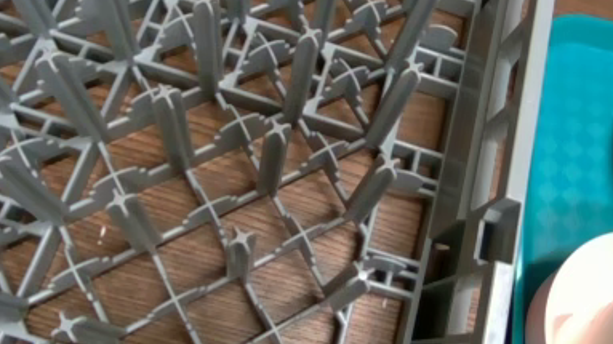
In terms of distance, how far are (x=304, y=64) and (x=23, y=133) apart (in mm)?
162

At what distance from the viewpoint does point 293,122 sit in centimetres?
31.9

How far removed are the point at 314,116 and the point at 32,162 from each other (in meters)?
0.16

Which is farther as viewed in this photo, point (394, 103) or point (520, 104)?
point (394, 103)

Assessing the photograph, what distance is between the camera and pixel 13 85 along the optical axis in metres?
0.30

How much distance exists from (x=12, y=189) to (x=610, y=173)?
35.9 cm

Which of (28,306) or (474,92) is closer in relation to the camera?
(28,306)

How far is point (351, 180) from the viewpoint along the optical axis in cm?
32.2

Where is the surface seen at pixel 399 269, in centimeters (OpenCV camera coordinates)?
(5.2, 5.5, 28.8)

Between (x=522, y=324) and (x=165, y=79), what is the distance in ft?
0.85

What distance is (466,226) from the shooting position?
25.9cm

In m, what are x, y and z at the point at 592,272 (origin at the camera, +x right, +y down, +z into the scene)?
(0.162, 0.057, 0.285)

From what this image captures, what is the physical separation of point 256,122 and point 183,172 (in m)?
0.05

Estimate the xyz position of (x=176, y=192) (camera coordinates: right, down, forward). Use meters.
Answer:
(-0.076, 0.013, 0.307)

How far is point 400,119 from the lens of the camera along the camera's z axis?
343 millimetres

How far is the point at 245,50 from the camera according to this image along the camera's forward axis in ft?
1.08

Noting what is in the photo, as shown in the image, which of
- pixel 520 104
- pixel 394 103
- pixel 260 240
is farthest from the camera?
pixel 260 240

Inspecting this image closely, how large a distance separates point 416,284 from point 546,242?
0.329 feet

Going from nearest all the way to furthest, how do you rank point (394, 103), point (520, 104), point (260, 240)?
point (520, 104), point (394, 103), point (260, 240)

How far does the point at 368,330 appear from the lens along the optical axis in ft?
0.96

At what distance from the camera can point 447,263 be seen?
0.29 m

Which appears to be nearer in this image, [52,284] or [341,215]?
[52,284]

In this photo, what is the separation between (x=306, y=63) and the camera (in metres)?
0.26
